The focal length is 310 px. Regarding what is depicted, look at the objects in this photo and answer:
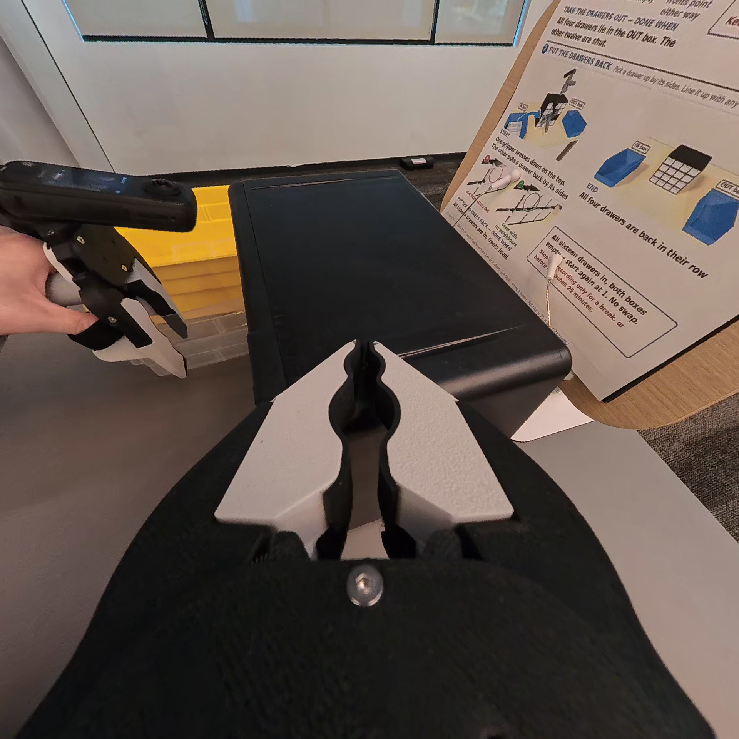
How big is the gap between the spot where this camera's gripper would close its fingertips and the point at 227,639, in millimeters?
122

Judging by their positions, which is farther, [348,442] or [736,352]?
[736,352]

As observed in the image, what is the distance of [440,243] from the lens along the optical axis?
8.87 inches

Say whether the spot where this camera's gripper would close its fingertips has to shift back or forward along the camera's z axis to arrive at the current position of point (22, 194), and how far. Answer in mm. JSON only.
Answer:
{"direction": "forward", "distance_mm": 46}

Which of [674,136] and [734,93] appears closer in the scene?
[734,93]

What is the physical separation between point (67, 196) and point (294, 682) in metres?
0.297

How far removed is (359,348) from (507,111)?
34.8cm

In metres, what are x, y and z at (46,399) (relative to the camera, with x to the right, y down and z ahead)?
(-0.390, 0.037, 0.375)

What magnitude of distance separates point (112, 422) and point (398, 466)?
0.420 meters

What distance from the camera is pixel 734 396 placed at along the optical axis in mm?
1299

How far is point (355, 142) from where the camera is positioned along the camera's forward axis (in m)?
2.592

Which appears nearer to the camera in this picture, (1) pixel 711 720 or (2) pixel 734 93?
(2) pixel 734 93

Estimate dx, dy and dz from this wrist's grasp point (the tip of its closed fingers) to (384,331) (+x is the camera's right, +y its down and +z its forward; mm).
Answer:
(10, -7, 15)

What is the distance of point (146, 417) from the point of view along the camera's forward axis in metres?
0.365

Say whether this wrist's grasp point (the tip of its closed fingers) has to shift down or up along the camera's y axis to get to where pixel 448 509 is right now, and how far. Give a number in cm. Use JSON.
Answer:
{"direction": "down", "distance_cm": 4.3}

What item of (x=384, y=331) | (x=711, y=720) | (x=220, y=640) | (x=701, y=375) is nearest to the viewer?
(x=220, y=640)

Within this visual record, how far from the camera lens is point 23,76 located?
172.6 centimetres

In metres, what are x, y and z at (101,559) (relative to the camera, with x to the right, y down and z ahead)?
(-0.240, 0.170, 0.277)

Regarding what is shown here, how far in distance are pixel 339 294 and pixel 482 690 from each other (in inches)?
6.78

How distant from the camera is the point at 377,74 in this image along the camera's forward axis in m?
2.315

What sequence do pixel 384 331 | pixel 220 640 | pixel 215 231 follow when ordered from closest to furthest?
pixel 220 640 < pixel 384 331 < pixel 215 231

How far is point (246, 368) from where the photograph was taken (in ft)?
1.360

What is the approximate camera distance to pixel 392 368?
0.111m

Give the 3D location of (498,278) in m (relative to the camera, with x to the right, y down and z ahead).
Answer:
(0.084, -0.059, 0.202)

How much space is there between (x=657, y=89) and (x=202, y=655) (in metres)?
0.355

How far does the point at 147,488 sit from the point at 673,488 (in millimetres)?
560

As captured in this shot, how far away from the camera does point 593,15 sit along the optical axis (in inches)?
9.58
